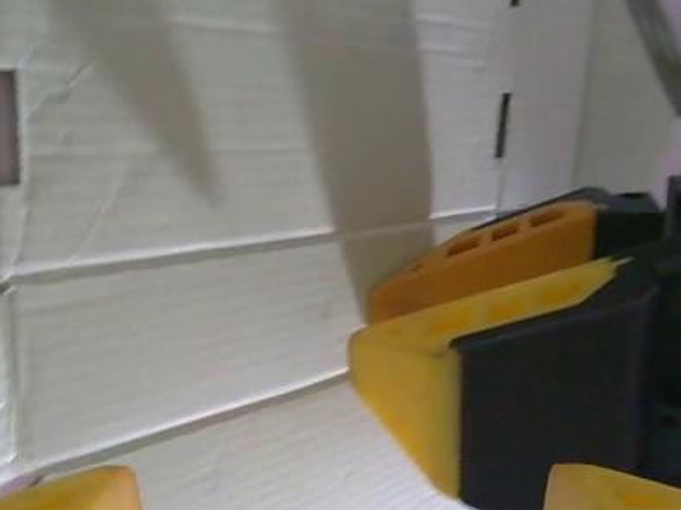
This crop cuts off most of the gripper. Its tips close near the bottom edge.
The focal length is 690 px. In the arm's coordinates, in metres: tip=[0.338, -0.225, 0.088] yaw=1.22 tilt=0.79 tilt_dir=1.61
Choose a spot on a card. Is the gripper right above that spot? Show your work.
Card: at (224, 84)
Going straight down, the gripper lands at: (118, 372)
Error right in the picture: about 0.026 m
Error up in the picture: about 0.059 m
Picture right, in the arm's axes = (cos(yaw), sin(yaw)) = (cos(1.22), sin(1.22)) = (0.344, 0.939)
Picture up, in the arm's axes = (-sin(yaw), cos(yaw)) = (-0.939, 0.344)
Move = error right * picture right + error up * picture up = 0.026 * (0.344, 0.939) + 0.059 * (-0.939, 0.344) = (-0.046, 0.045) m
New position = tip + move = (0.338, -0.225) + (-0.046, 0.045) = (0.292, -0.180) m
Length of the move = sqrt((-0.046)^2 + 0.045^2) = 0.064 m
Lined up (within 0.02 m)? 0.064 >= 0.02, so no
